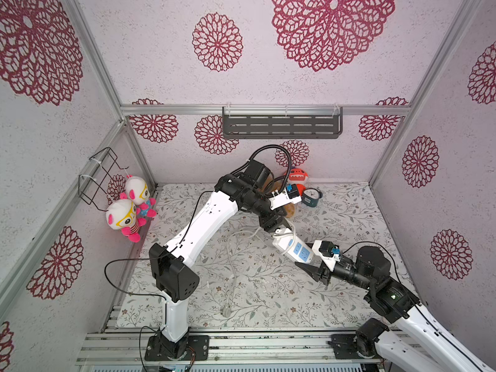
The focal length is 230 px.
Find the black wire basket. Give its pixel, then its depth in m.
(92, 183), 0.764 m
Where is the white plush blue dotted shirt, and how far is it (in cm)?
(137, 190), 94.9 cm
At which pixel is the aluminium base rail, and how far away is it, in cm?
(114, 346), 77.8 cm
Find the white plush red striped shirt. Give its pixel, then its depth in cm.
(121, 214), 86.2 cm
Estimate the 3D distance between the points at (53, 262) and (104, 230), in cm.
21.8
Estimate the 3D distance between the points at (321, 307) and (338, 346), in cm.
12.6
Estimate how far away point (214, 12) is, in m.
0.719
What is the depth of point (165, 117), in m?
0.990
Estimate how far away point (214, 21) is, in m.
0.735
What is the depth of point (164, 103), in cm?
93.5
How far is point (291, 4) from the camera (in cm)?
70.5
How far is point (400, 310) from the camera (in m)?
0.502
